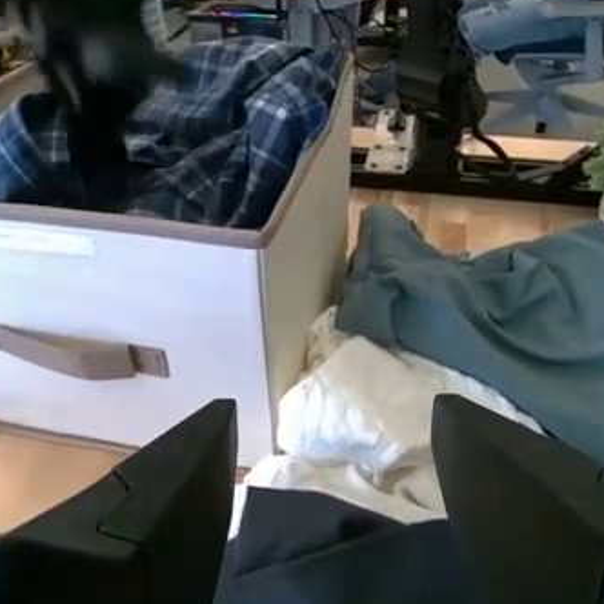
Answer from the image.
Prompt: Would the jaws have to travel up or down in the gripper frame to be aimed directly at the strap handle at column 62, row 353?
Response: The gripper should go down.

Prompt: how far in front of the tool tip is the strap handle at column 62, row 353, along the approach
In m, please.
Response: 0.247 m more.

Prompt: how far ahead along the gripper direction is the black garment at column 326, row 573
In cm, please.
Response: Estimated 13.1 cm.

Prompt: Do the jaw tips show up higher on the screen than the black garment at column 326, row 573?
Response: Yes.

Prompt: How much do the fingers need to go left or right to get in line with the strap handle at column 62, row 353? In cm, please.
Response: I'd say 14.6 cm to the left.

